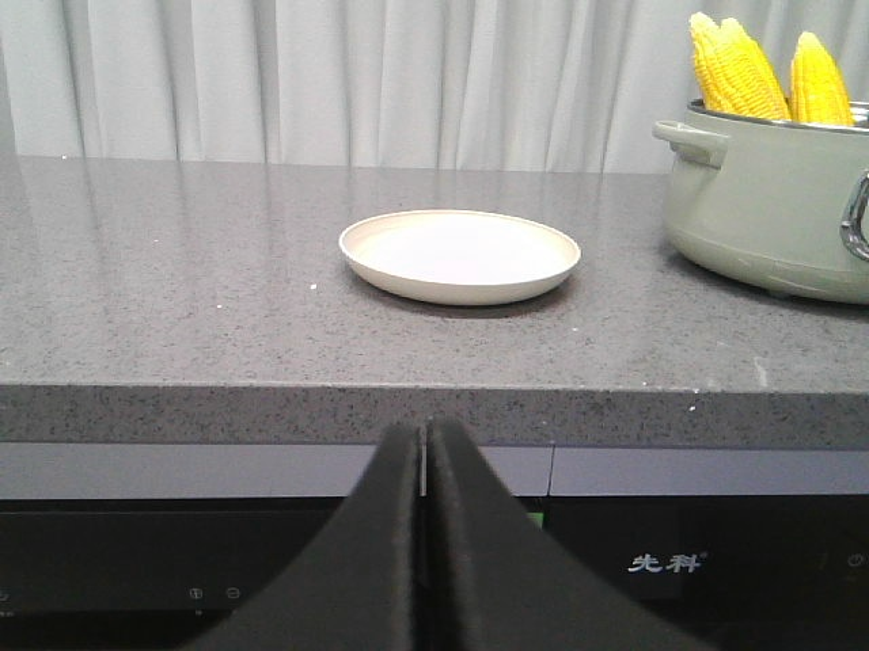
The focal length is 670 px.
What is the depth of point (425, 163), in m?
0.990
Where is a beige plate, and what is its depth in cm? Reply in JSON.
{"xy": [460, 254], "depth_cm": 59.3}
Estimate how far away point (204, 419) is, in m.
0.397
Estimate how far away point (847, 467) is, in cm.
43.6
